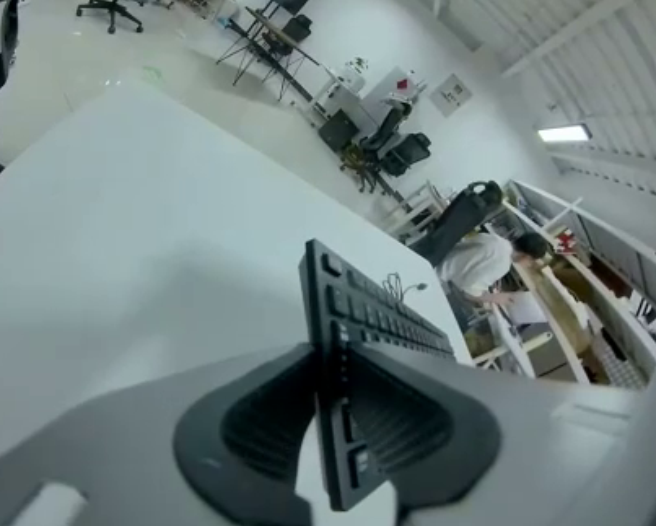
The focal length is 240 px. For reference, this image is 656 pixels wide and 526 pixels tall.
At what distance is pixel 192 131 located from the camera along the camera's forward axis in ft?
0.901

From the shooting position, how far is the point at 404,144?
344.6cm

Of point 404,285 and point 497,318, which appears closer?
point 404,285

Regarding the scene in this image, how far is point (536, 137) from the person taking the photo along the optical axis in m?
3.064

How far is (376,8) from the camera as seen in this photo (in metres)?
2.797

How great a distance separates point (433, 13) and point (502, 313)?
4.532 meters

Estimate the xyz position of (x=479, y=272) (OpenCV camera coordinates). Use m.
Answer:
(0.834, 0.072, 1.258)

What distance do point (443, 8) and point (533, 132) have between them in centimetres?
250.2

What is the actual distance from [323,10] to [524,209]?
15.604ft

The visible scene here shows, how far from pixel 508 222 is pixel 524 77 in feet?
7.297

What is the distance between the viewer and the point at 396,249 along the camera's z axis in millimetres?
552

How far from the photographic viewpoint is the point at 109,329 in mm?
138

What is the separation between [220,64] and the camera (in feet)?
7.136

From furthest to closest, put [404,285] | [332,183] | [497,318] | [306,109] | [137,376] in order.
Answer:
[306,109] → [332,183] → [497,318] → [404,285] → [137,376]

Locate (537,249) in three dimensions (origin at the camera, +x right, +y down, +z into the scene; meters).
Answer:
(1.290, -0.041, 1.267)

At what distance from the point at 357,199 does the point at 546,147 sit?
11.589ft

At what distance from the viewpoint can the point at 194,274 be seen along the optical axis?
0.205 m

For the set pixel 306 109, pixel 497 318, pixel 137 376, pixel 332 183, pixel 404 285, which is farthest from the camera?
pixel 306 109

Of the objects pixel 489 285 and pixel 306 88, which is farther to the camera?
pixel 306 88

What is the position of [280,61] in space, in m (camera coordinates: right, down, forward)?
(-0.865, -3.695, 3.589)

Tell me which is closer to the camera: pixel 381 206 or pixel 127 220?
pixel 127 220

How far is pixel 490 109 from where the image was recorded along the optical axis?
3075 mm

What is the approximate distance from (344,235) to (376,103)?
3.689 m
